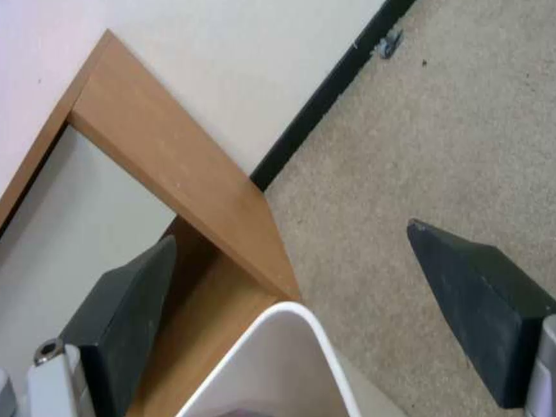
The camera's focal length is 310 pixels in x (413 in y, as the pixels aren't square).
which nearer the point at 174,33 or the point at 320,121:
The point at 174,33.
proximity winner the point at 555,140 vs the point at 56,89:
The point at 555,140.
the point at 292,268 observed depth:
0.661 m.
